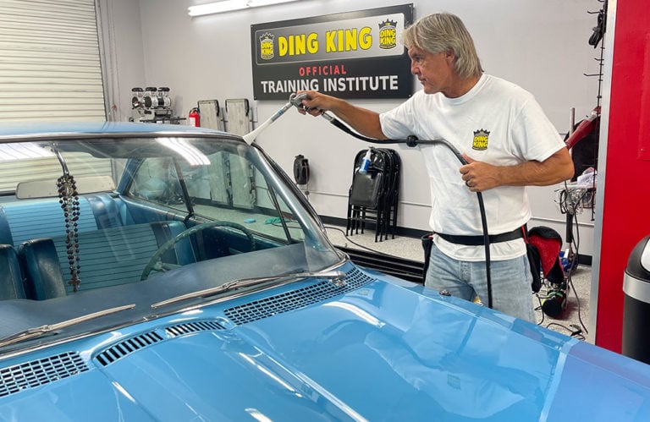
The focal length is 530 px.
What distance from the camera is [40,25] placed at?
336 inches

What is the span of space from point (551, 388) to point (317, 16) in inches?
242

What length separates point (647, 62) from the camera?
251cm

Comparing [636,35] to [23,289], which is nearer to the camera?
[23,289]

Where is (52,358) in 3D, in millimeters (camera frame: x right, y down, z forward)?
(-694, 374, 1353)

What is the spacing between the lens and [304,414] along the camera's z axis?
1.15m

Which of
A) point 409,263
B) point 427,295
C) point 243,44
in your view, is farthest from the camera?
point 243,44

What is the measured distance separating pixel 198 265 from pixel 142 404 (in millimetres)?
689

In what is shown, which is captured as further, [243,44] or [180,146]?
[243,44]

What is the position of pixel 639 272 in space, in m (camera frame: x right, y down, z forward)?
(1.33, 0.26, 2.25)

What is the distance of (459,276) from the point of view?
2.24 m

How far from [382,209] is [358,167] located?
589mm

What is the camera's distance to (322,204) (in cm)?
729

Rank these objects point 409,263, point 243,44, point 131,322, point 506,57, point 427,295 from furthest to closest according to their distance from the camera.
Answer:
point 243,44
point 506,57
point 409,263
point 427,295
point 131,322

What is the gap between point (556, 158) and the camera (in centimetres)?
200

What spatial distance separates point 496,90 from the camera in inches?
81.6

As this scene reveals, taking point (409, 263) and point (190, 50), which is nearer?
point (409, 263)

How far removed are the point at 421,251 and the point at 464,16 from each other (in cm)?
250

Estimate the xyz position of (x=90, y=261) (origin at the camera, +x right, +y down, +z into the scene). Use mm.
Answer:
(-742, 161, 1687)

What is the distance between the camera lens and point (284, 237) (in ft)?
6.91

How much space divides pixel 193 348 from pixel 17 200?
0.87 meters

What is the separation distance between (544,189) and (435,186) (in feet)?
11.1

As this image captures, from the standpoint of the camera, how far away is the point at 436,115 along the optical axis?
2.24m
